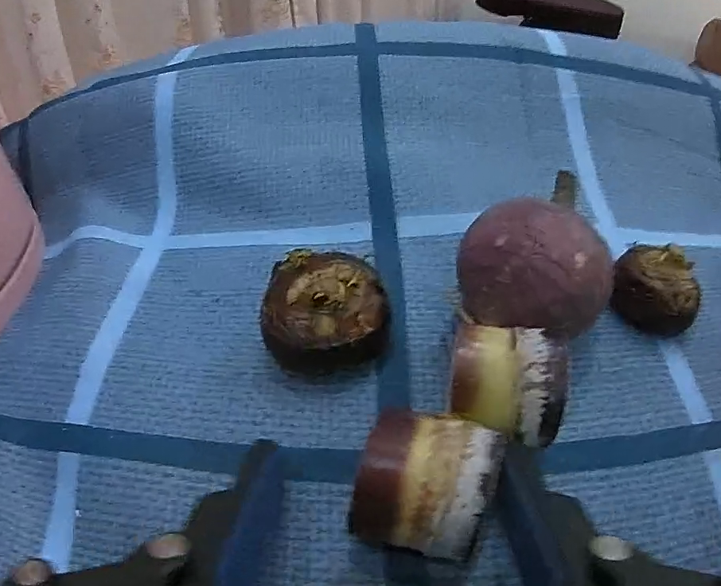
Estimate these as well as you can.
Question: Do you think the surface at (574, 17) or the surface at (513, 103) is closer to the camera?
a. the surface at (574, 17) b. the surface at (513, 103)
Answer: b. the surface at (513, 103)

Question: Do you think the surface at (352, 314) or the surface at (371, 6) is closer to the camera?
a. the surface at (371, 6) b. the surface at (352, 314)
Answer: b. the surface at (352, 314)

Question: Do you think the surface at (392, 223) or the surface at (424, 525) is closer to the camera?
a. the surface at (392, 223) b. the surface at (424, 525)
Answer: b. the surface at (424, 525)

